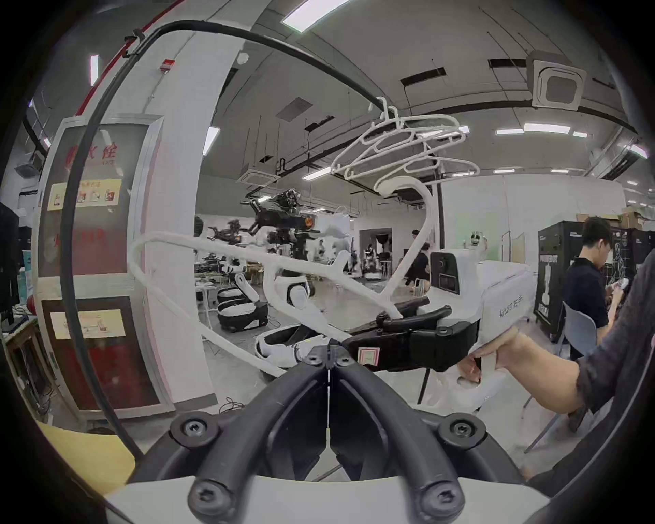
### Kindly provide the distance between pixel [231, 112] and pixel [352, 125].
Options: 6.06 meters | 2.94 meters
2.94 meters

### Please estimate how far pixel [191, 205] lies from pixel [172, 199].
Options: 0.24 meters | 0.12 meters | 0.34 meters | 0.17 meters
0.12 meters

### How far is pixel [231, 112] from me, looking through this camera?
Options: 0.91 meters | 1.68 meters | 3.10 meters
3.10 meters

### Estimate depth: pixel [352, 125].
Options: 9.96 meters | 4.10 meters | 6.39 meters
4.10 meters

### I need to know which is nearer the camera, pixel [448, 296] or pixel [227, 141].
Options: pixel [227, 141] | pixel [448, 296]
pixel [448, 296]

